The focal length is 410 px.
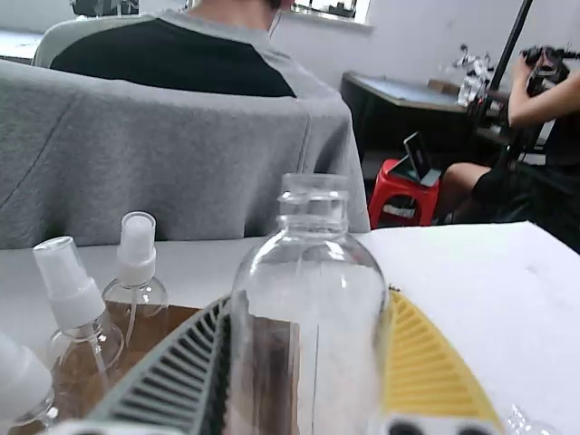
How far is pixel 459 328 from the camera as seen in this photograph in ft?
1.368

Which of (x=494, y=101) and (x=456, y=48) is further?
(x=456, y=48)

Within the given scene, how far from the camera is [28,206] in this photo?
432 millimetres

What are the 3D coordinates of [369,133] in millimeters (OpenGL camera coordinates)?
(387, 418, -2004)

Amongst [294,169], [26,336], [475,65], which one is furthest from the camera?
[475,65]

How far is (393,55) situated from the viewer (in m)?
2.394

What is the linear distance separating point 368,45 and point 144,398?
2529 millimetres

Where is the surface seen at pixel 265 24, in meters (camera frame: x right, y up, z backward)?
(-0.037, 0.298, -0.627)

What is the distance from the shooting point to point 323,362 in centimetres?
10.2

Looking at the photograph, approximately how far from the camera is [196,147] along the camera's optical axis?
443 mm

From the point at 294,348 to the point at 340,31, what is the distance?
245.0cm

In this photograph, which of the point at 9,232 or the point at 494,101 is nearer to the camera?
the point at 9,232

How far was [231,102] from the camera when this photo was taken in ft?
1.418

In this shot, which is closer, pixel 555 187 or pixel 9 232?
pixel 9 232

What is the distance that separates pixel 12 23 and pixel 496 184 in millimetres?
2139

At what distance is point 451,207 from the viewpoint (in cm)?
170.3

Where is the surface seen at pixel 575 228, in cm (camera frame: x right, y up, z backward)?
(93.4, -3.2, -134.0)

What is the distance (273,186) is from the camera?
19.65 inches

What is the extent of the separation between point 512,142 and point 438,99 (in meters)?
0.438

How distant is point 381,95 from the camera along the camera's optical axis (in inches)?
74.40

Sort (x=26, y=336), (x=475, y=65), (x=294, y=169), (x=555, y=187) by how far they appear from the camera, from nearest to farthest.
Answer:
(x=26, y=336) → (x=294, y=169) → (x=555, y=187) → (x=475, y=65)

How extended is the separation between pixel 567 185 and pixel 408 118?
2.491 ft

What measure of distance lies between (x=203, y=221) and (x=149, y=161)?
97 millimetres
